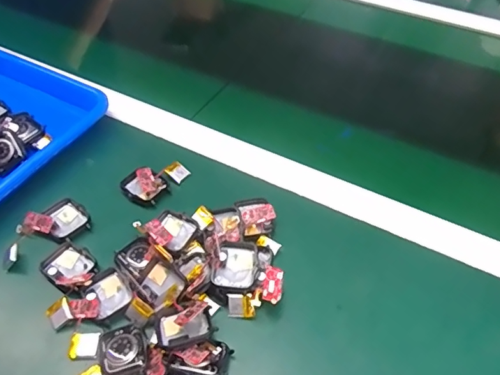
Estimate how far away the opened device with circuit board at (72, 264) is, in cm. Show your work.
Edge pixels: (52, 284), (88, 251)
True size ≈ 4.4 cm
Apparent size = sqrt((88 - 52)^2 + (284 - 251)^2) = 49 px
Focal length ≈ 460 px
Distance from the camera = focal length * true size / apparent size = 460 * 4.4 / 49 = 41.3 cm
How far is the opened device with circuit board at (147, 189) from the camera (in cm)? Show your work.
Edge pixels: (131, 201), (160, 175)
True size ≈ 4.1 cm
Apparent size = sqrt((160 - 131)^2 + (201 - 175)^2) = 39 px
Distance from the camera = focal length * true size / apparent size = 460 * 4.1 / 39 = 48.4 cm
